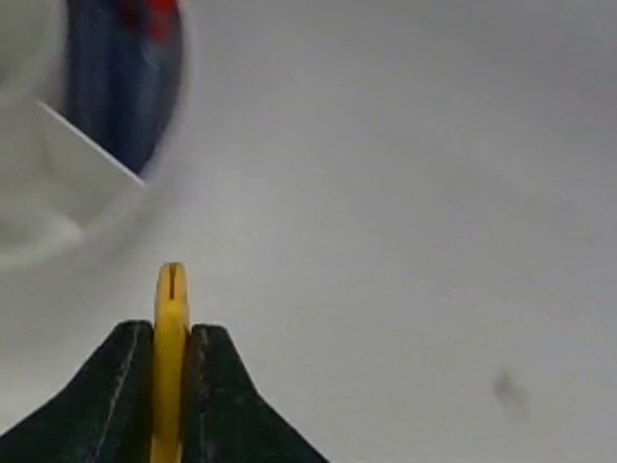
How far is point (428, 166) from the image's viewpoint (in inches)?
16.15

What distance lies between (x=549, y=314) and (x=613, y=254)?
4.5 centimetres

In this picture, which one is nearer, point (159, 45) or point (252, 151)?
point (159, 45)

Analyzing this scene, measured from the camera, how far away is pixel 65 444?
89mm

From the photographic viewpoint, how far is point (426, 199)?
1.330 feet

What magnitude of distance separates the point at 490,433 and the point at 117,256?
178mm

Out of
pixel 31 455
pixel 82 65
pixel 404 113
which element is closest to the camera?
pixel 31 455

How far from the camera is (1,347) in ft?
1.117

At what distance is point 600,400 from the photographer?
1.311ft

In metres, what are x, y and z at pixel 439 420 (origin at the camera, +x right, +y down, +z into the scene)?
(0.055, 0.081, 0.379)

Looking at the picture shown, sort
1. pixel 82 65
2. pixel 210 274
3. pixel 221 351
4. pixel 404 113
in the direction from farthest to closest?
pixel 404 113
pixel 210 274
pixel 82 65
pixel 221 351

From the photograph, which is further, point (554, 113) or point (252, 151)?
point (554, 113)

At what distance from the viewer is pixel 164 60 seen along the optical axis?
0.294 meters

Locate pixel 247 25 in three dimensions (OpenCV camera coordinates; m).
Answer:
(-0.029, -0.097, 0.408)

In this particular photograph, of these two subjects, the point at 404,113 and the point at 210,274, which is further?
the point at 404,113

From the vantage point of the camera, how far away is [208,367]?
11.8cm

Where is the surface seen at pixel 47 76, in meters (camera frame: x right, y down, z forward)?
(-0.081, -0.048, 0.260)

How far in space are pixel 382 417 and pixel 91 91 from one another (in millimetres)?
186

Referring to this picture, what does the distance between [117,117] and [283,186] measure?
4.39 inches

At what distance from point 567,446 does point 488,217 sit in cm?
10.7

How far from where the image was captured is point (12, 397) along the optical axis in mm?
336

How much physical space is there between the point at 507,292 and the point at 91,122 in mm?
209

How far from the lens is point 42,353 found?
1.129 ft
